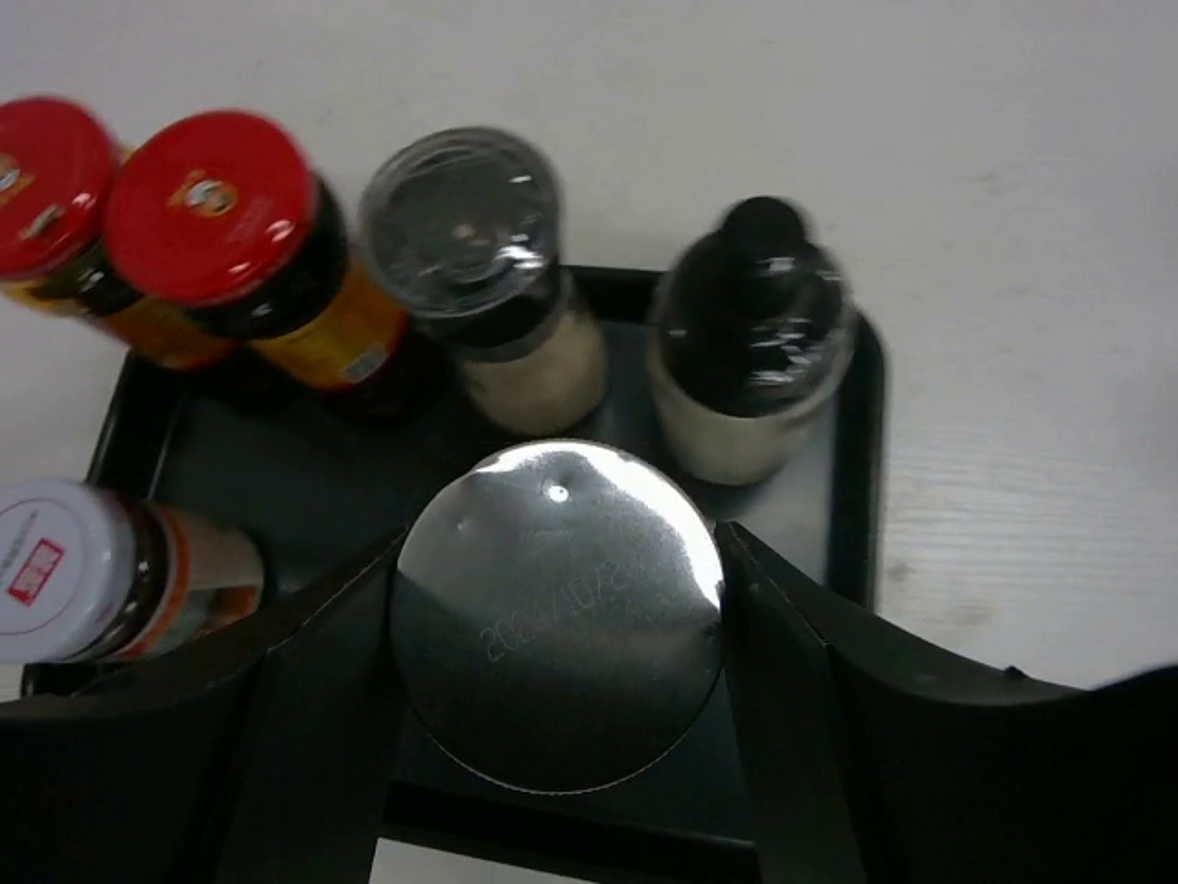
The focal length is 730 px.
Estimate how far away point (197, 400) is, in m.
0.353
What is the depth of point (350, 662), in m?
0.104
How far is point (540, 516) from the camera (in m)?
0.122
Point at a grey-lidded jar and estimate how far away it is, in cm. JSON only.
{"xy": [755, 317], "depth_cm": 20.2}
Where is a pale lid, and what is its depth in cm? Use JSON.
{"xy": [67, 538], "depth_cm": 23.6}
